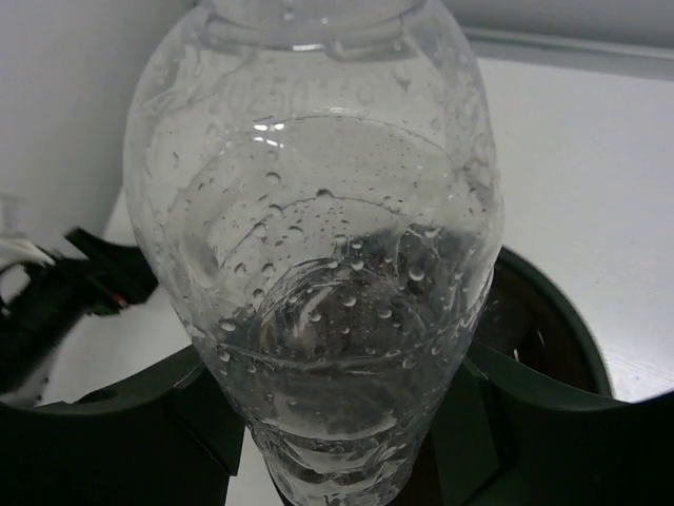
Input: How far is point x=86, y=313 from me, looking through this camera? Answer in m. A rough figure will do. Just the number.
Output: 0.44
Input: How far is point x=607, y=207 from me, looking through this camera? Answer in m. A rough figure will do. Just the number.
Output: 0.43
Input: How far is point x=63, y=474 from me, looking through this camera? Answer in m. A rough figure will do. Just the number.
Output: 0.05
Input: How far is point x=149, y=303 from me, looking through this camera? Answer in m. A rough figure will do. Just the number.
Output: 0.60
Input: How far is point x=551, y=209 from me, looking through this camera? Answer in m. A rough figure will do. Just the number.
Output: 0.44
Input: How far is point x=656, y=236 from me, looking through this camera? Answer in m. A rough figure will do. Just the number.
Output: 0.41
